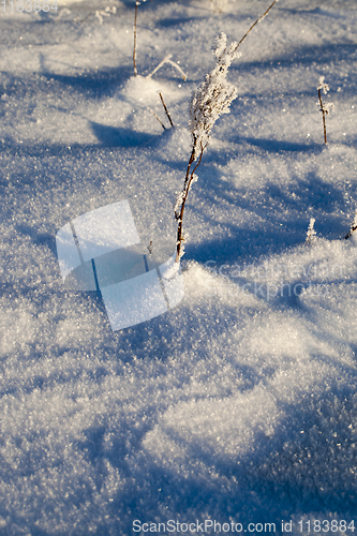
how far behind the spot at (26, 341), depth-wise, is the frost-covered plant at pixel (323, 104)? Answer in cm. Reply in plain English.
Looks like 16.1cm.
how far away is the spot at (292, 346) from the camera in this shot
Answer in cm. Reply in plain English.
The spot at (292, 346) sits about 37.9cm away.
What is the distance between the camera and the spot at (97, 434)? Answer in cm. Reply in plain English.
The camera is 33.9cm from the spot at (97, 434).
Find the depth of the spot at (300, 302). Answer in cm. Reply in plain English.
That's 40.1cm.
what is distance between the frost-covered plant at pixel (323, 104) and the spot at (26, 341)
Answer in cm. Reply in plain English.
My estimate is 46.6cm.
